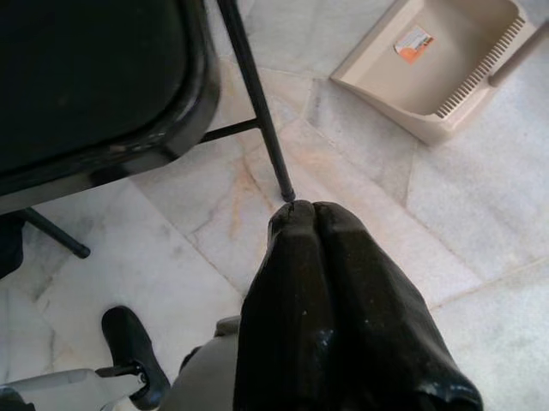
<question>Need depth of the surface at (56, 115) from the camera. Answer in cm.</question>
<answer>23.4 cm</answer>
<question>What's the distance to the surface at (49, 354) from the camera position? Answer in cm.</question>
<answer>64.4 cm</answer>
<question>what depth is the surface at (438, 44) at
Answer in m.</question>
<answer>0.615 m</answer>
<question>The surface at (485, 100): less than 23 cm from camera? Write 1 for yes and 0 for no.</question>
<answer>0</answer>
